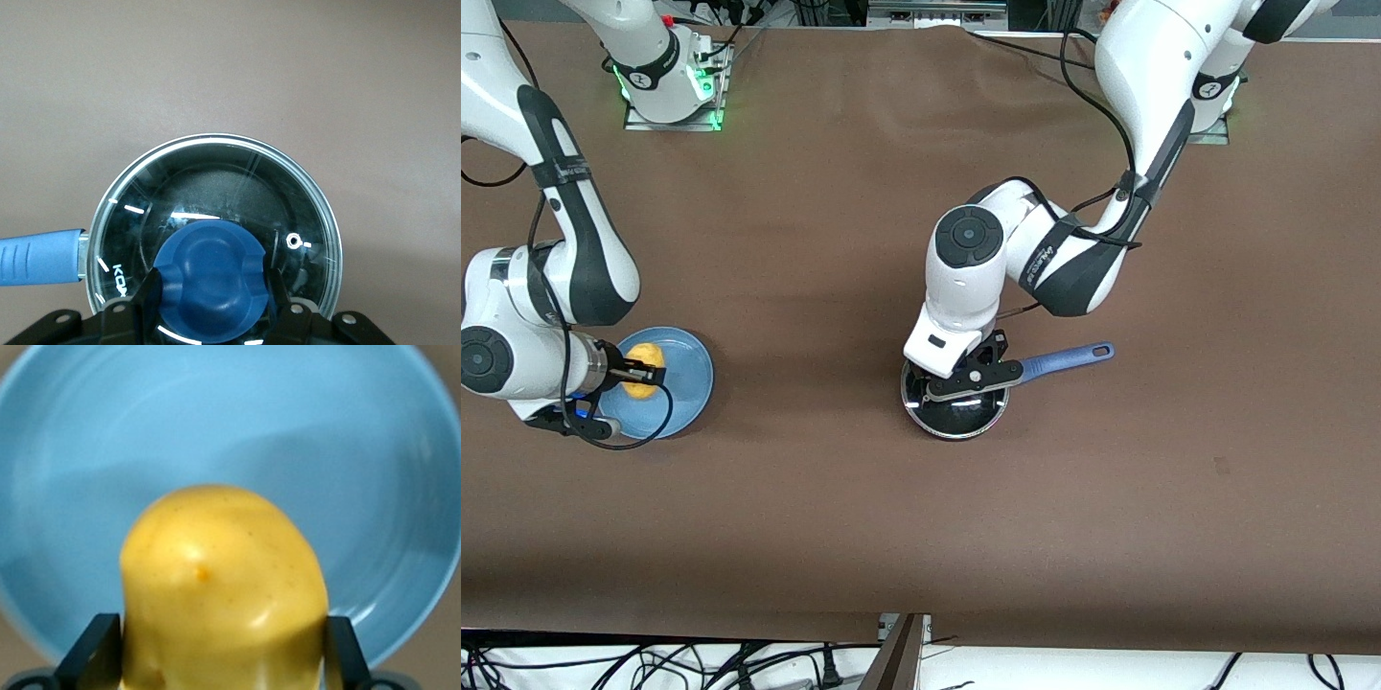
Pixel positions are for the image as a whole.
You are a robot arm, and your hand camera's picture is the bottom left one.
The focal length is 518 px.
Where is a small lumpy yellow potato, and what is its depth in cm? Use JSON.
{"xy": [223, 621], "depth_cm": 13.8}
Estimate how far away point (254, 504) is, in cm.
15.6
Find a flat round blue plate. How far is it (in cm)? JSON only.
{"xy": [374, 410], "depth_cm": 21.0}
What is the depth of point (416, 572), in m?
0.225
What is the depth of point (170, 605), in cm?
13.9
